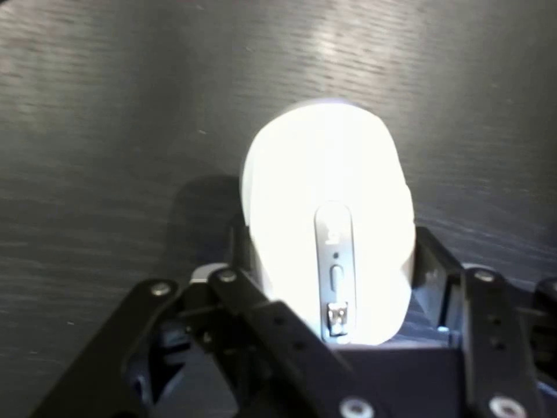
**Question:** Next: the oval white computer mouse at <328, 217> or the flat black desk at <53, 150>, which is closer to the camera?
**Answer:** oval white computer mouse

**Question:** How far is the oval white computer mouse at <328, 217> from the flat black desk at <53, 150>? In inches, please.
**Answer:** 6

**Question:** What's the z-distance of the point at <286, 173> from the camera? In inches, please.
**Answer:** 6

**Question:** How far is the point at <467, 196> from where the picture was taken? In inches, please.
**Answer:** 11

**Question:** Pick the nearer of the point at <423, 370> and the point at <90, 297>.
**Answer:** point at <423, 370>

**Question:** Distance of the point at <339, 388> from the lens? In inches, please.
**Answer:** 3

